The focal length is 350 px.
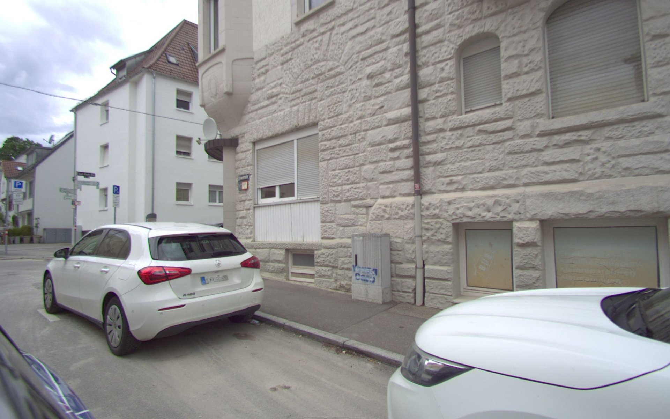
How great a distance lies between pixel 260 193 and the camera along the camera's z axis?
28.0 ft

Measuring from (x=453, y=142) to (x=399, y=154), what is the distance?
92 centimetres

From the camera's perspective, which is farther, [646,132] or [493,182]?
[493,182]

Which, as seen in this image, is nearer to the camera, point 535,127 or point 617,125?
point 617,125

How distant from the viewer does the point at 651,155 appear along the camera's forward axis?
3.81m

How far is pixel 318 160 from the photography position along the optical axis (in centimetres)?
721

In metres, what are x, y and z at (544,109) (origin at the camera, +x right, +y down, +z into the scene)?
(2.76, -1.23, 4.49)

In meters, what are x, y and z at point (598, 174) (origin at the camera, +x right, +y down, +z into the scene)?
(3.19, -0.39, 4.12)

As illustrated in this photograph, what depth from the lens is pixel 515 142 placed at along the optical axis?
4687mm

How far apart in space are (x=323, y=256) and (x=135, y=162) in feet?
60.8

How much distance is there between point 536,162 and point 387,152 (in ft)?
7.46

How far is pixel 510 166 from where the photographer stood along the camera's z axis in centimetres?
474

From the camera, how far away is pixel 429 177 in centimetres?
546

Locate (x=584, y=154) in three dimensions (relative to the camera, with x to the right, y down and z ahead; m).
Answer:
(3.08, -0.63, 4.21)

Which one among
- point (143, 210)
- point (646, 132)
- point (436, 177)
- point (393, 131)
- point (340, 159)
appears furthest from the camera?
point (143, 210)

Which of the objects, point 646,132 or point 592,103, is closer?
point 646,132

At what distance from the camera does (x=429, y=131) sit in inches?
217

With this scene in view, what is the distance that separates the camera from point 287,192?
27.7 ft

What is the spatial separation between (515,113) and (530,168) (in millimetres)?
757

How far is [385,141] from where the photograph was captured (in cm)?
603

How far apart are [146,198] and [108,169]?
17.0 feet

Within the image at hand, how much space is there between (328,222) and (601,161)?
14.2 ft

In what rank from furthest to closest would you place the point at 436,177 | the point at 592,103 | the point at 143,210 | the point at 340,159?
the point at 143,210 > the point at 340,159 > the point at 436,177 > the point at 592,103
